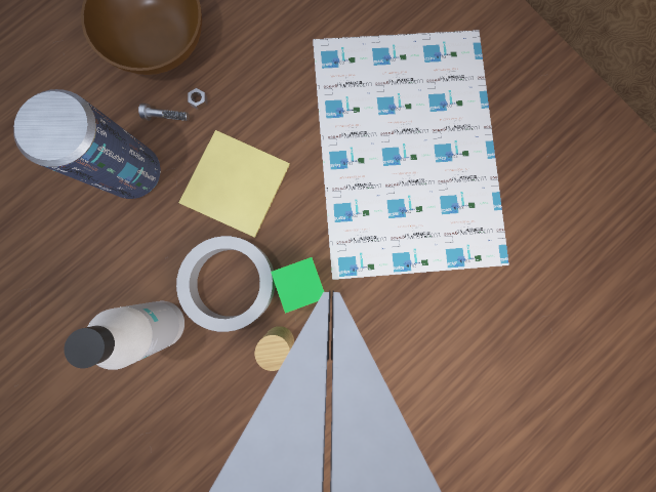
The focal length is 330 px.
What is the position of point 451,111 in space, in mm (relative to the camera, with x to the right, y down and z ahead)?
(152, -166, 409)

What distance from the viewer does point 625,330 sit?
1.285ft

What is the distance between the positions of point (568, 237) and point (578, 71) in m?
0.21

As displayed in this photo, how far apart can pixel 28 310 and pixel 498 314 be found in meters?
0.54

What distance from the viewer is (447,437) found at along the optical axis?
0.38m

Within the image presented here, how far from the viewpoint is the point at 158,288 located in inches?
14.96

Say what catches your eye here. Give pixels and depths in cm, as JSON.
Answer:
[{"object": "cylinder", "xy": [274, 347], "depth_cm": 32.2}, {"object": "nut", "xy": [196, 94], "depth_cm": 39.7}, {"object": "cube", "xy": [297, 284], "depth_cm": 34.1}, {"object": "tile", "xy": [235, 183], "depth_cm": 38.9}, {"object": "can", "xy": [84, 145], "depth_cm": 27.1}, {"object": "bottle", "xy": [125, 335], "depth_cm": 27.7}]

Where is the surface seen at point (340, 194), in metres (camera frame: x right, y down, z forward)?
(0.015, -0.062, 0.396)

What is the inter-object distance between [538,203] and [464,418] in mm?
268

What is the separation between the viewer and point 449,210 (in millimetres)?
398

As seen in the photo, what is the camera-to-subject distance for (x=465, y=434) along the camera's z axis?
376 mm

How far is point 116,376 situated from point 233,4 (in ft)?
1.52

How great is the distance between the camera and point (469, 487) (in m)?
0.37

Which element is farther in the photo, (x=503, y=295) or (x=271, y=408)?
(x=503, y=295)

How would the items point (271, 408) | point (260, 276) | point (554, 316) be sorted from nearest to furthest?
point (271, 408), point (260, 276), point (554, 316)

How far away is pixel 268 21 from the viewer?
0.41 meters

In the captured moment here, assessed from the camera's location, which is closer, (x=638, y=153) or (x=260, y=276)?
(x=260, y=276)

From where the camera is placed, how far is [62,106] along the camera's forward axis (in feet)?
0.89
